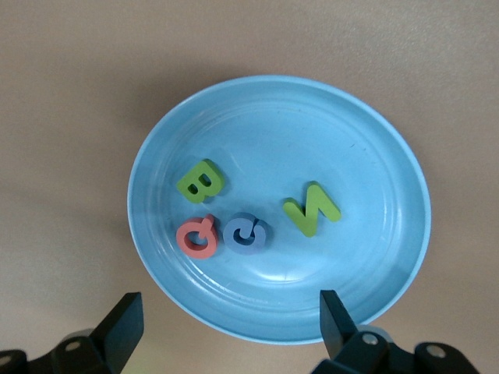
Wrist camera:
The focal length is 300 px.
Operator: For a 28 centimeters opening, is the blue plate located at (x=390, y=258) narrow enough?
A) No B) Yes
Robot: B) Yes
